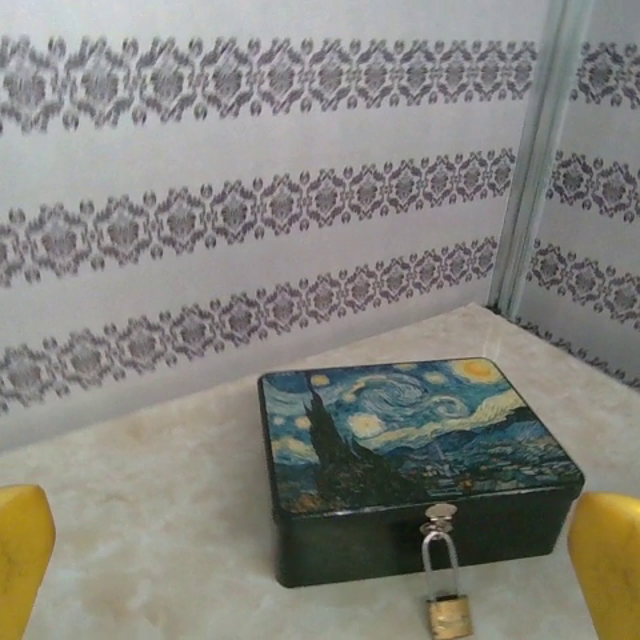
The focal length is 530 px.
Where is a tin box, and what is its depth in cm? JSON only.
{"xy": [408, 440], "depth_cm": 43.7}
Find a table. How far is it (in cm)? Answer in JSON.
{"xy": [155, 534], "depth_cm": 45.2}
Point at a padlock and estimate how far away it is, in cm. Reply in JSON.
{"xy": [450, 612], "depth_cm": 37.5}
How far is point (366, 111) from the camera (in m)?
0.606
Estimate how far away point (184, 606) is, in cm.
39.7
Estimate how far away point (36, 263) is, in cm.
49.2
